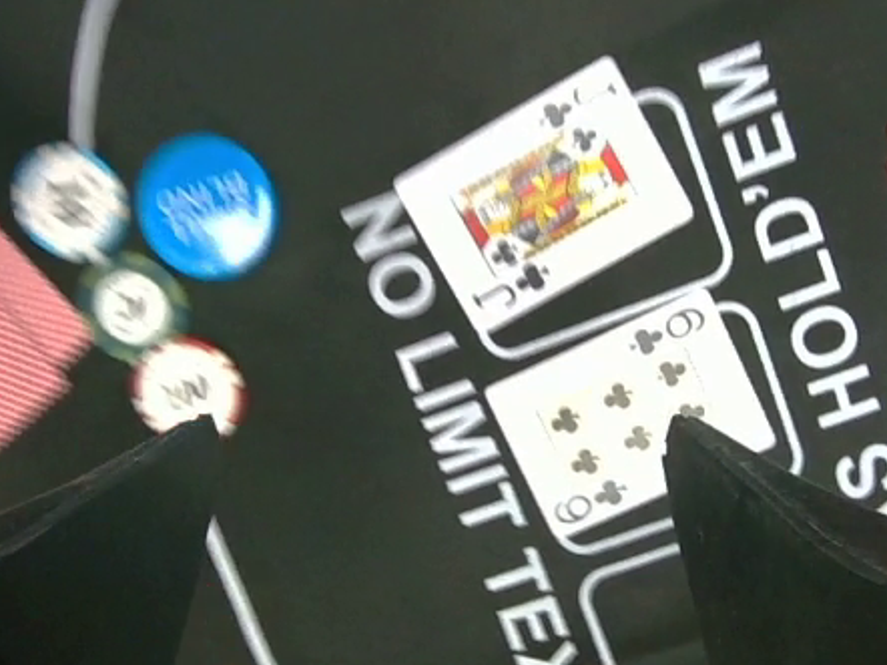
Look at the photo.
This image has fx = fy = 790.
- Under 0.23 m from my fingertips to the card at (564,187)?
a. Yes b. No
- a.
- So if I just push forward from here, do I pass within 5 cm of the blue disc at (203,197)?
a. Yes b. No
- b.
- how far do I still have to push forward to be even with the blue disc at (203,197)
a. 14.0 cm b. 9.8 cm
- a.
